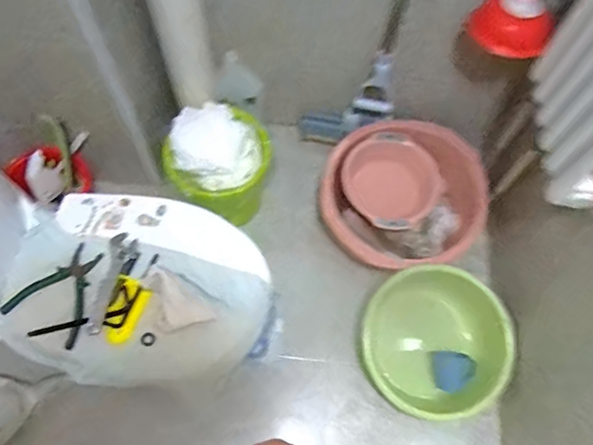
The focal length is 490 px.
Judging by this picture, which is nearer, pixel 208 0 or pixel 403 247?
pixel 208 0

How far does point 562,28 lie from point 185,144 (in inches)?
33.86

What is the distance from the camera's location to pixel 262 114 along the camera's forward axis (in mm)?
1403

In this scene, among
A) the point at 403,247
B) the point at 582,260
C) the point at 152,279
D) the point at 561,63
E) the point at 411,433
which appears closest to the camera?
the point at 152,279

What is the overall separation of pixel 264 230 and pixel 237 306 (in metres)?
0.50

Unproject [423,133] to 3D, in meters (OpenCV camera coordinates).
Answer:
(0.347, -0.243, 1.344)

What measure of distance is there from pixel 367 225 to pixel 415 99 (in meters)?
0.37

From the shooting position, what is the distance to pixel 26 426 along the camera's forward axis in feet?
3.69

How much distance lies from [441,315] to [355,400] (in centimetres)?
29.5

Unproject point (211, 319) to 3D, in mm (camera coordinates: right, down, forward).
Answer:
(-148, 168, 856)

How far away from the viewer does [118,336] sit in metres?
0.84

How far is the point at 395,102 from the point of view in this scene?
1325mm

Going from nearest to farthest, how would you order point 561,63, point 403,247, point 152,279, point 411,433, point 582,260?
point 152,279 → point 561,63 → point 582,260 → point 411,433 → point 403,247

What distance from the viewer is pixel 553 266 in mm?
1123

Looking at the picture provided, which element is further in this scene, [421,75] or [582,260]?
[421,75]

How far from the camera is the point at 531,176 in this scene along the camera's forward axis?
118.9 centimetres

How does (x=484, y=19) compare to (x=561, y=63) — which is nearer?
(x=561, y=63)

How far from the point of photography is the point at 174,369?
32.91 inches

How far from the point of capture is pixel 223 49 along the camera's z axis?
1.22 m

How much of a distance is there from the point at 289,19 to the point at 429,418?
1.00m

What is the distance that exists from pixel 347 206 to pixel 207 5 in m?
0.60

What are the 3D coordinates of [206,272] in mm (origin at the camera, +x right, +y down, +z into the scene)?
(-162, 90, 882)

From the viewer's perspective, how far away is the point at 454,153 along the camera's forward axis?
1.33m
